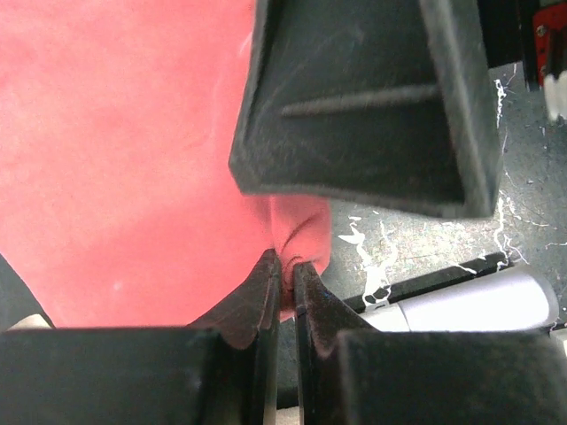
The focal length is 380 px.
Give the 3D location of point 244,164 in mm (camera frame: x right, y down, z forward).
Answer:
(-12, -15, 118)

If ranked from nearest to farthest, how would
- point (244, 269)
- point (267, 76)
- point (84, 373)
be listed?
point (84, 373) < point (267, 76) < point (244, 269)

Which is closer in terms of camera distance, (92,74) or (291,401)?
(92,74)

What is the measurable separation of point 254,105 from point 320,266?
2.75 inches

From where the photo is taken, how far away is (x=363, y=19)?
7.4 centimetres

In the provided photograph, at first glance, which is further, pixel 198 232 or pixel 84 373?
pixel 198 232

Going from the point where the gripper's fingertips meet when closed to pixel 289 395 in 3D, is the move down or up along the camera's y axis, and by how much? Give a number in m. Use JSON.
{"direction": "down", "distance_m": 0.087}

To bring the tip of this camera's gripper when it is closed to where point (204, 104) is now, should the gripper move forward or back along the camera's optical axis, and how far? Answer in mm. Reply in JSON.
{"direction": "forward", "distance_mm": 22}

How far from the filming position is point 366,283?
211mm

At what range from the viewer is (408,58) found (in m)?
0.071

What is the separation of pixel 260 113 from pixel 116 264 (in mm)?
124

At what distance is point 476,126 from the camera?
6.1 cm

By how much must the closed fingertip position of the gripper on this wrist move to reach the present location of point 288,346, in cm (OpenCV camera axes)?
(0.1, 5.8, 6.9)

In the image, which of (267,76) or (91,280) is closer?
(267,76)

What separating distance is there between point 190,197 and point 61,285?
91mm

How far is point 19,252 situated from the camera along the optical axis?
0.197m

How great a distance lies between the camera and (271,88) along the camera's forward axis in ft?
0.320

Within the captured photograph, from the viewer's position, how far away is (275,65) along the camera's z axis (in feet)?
0.305

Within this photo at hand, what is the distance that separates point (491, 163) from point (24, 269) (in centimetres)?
22.1

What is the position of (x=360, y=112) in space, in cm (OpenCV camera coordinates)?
(1.7, -2.2, 8.4)

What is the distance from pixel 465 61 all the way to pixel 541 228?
7.28 inches

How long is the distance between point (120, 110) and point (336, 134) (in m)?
0.125

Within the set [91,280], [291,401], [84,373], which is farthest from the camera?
[291,401]

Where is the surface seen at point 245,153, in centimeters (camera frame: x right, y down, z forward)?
(-1.1, -1.8, 11.5)

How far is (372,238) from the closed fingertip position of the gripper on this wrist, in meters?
0.075

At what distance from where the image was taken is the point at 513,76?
19.3 cm

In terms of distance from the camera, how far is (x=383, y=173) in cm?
8.4
